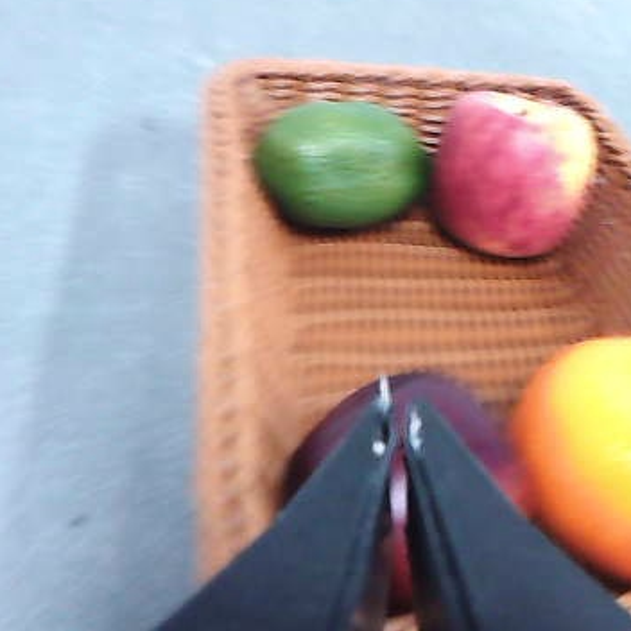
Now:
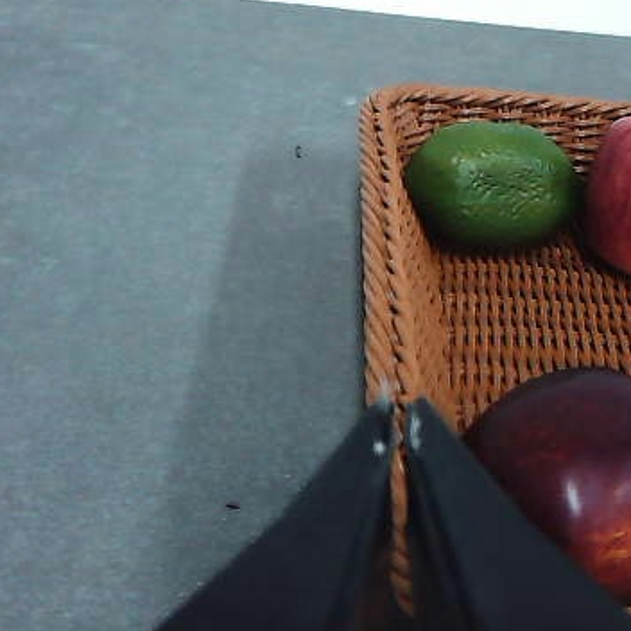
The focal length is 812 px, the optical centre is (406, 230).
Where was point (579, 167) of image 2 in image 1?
[431, 138]
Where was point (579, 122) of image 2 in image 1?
[430, 94]
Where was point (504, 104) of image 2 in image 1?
[355, 78]
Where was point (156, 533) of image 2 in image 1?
out of view
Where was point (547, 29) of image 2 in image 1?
out of view
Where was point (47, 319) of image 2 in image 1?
out of view
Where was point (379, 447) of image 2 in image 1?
on the gripper
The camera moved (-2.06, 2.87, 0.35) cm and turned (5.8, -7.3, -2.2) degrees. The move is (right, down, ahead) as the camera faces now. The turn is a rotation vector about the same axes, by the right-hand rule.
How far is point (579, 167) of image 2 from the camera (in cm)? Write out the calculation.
Match in image 1: (431, 138)
Lens distortion: small
Without the rotation = (431, 138) rotated by (-5.8, 7.3, 2.2) degrees = (537, 223)
Disparity in y = 223 - 167 = 56 px
Pixels from centre = 223 - 230 = -7 px
Depth = (focal length × move down - pixels from centre × move ahead) / disparity = (812 × 2.87 - (-7) × 0.35) / 56 = (2330.44 - (-2.45)) / 56 = 2332.89 / 56 = 41.7 cm
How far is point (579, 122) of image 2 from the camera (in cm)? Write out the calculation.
Match in image 1: (430, 94)
Lens distortion: small
Without the rotation = (430, 94) rotated by (-5.8, 7.3, 2.2) degrees = (537, 179)
Disparity in y = 179 - 122 = 57 px
Pixels from centre = 179 - 230 = -51 px
Depth = (focal length × move down - pixels from centre × move ahead) / disparity = (812 × 2.87 - (-51) × 0.35) / 57 = (2330.44 - (-17.85)) / 57 = 2348.29 / 57 = 41.2 cm
